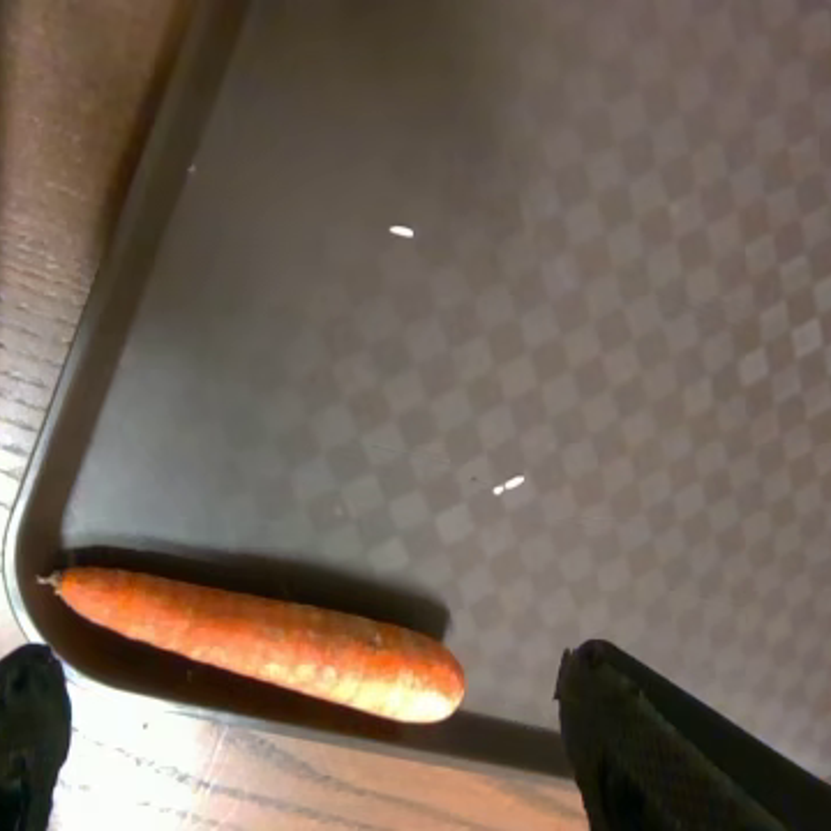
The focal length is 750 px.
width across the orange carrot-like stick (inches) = 0.9
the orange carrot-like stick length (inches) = 5.1
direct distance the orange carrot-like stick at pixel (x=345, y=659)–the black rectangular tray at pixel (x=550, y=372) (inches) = 4.5
